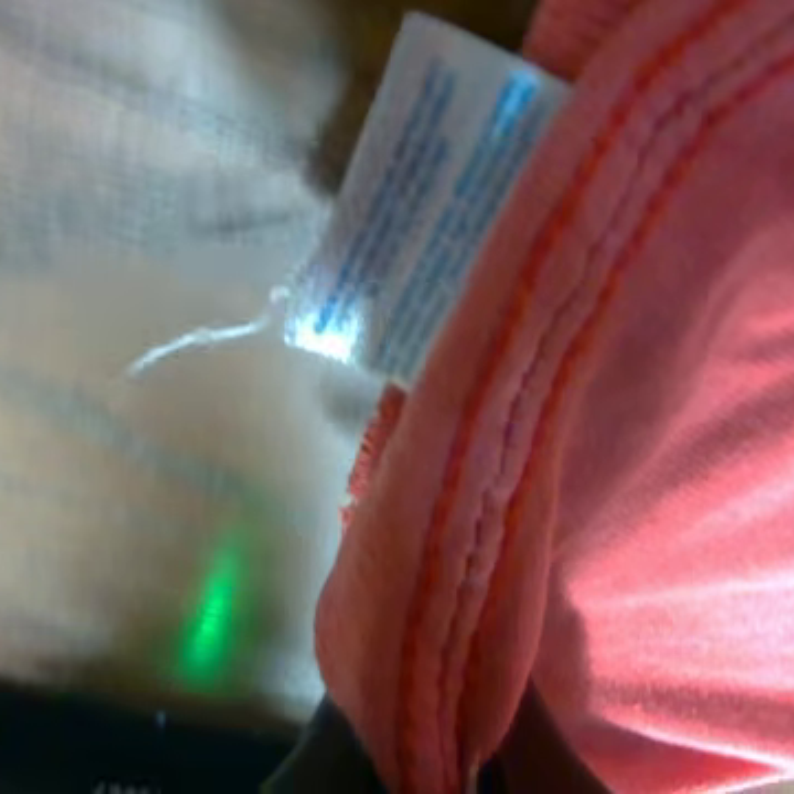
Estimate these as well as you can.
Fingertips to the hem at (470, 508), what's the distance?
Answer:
Estimated at 3.1 centimeters.
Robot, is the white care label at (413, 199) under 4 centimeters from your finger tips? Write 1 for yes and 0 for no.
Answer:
0
